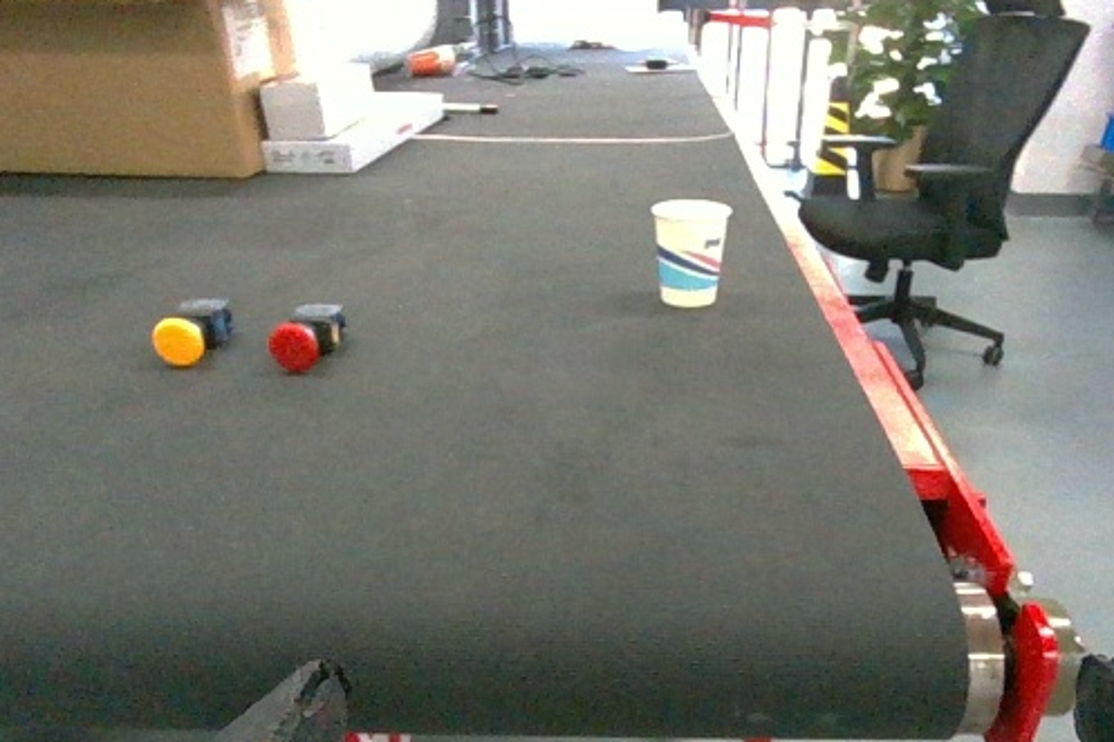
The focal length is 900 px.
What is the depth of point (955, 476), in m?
0.608
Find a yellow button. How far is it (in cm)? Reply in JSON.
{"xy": [178, 341], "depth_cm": 72.8}
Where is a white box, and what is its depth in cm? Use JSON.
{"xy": [308, 106], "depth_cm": 134.1}
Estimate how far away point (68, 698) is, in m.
0.475
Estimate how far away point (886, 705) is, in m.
0.483
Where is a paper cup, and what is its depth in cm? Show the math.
Location: (691, 227)
Edge pixels: (692, 200), (692, 305)
Span in the image = 305 - 200 = 105 px
True span ≈ 10.1 cm
Distance = focal length · true span / span in the image = 900 · 10.1 / 105 = 86.6 cm
